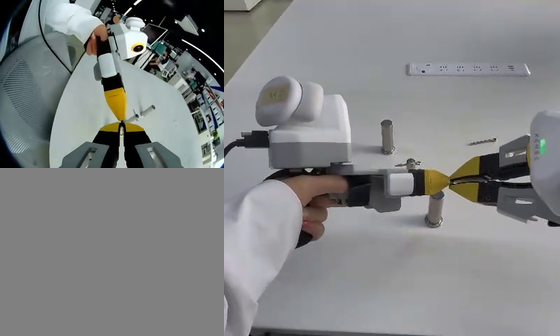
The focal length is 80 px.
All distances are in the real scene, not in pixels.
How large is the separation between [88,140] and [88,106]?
0.10m

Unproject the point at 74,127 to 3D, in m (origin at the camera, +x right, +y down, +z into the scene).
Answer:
(-0.097, 0.110, 0.174)

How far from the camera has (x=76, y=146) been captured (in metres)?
0.14

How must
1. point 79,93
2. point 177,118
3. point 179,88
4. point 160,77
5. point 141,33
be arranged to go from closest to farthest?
point 141,33 < point 79,93 < point 177,118 < point 160,77 < point 179,88

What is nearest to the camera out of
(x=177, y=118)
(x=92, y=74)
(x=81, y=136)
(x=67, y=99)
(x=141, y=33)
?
(x=141, y=33)

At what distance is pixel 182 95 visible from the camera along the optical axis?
9.156ft

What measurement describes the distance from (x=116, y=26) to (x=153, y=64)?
235.6 centimetres

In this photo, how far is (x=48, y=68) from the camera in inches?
7.67

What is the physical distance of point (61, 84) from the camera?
9.97 inches

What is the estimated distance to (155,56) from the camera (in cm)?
212.7

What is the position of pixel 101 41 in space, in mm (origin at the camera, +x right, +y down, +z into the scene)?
(-18, -71, 125)

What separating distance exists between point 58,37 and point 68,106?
214mm

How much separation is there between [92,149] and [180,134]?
0.54 meters

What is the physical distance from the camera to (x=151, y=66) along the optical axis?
7.169ft

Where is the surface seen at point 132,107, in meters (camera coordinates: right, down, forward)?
(0.079, 0.093, 0.305)

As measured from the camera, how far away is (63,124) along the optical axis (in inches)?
6.51

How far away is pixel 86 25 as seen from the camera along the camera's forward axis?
138mm

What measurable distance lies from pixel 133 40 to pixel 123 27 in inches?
1.17

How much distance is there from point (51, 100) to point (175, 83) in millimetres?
3643

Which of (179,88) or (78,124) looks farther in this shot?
(179,88)

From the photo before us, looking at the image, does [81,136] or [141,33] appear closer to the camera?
[141,33]

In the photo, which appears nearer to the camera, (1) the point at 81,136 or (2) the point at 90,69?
(1) the point at 81,136

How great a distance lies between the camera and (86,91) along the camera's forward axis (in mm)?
271
